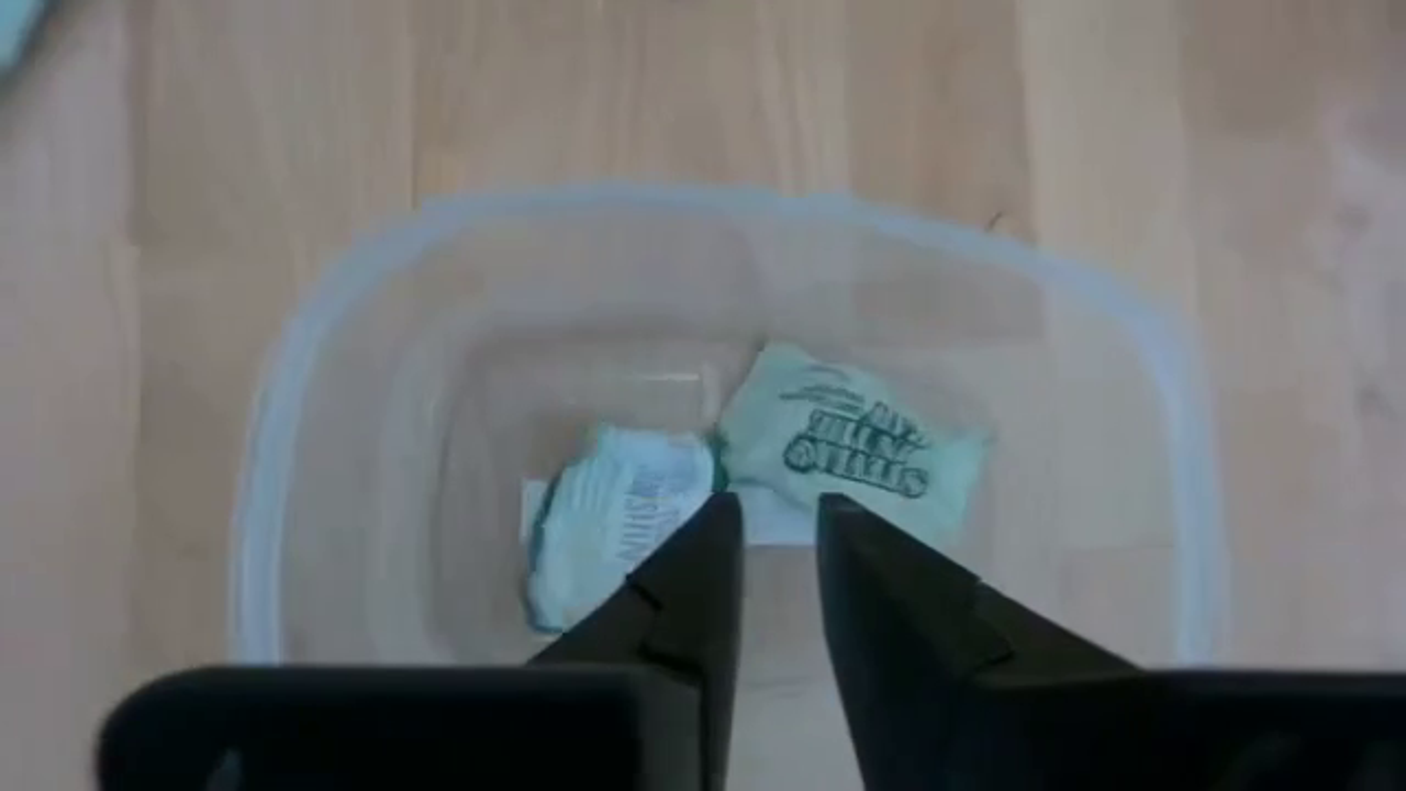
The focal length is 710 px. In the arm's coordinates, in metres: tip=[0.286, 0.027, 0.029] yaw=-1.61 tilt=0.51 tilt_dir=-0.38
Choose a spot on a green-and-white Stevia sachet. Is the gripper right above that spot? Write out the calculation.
Green-and-white Stevia sachet: pixel (822, 436)
Going straight down, the gripper lands at: (722, 511)
Error right in the picture ≈ 0.018 m
Error up in the picture ≈ 0.015 m
Picture right, in the arm's axes = (cos(yaw), sin(yaw)) = (cos(-1.61), sin(-1.61)) = (-0.039, -0.999)
Picture up, in the arm's axes = (-sin(yaw), cos(yaw)) = (0.999, -0.039)
Move = error right × picture right + error up × picture up = 0.018 × (-0.039, -0.999) + 0.015 × (0.999, -0.039) = (0.014, -0.019) m
Target = tip + move = (0.286, 0.027) + (0.014, -0.019) = (0.300, 0.008) m
Length of the move = √(0.014² + (-0.019)²) = 0.024 m
Lined up (within 0.02 m)? 0.024 ≥ 0.02, so no
